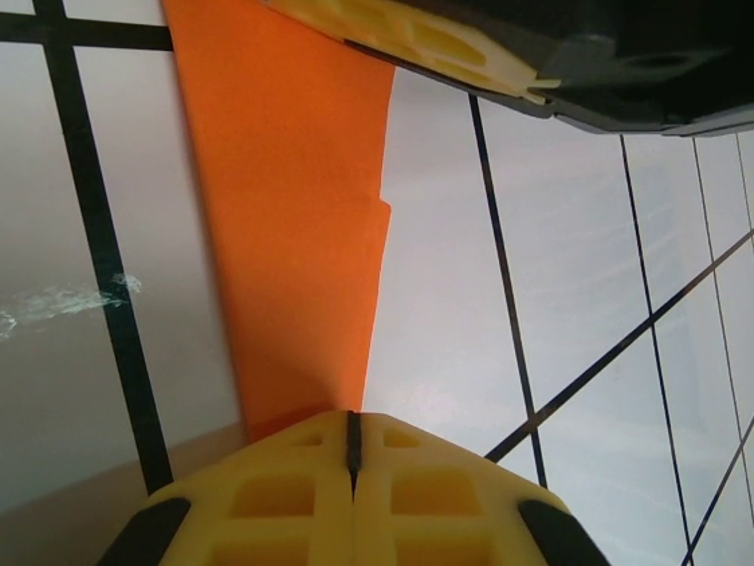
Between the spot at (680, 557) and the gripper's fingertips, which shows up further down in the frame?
In the frame, the spot at (680, 557) appears further down.

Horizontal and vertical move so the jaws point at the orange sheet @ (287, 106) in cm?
1.2 cm to the left and 5.2 cm up to line up with the orange sheet @ (287, 106).

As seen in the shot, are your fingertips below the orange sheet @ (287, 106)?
Yes.

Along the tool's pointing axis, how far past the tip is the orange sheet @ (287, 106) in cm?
Around 2.9 cm to go.

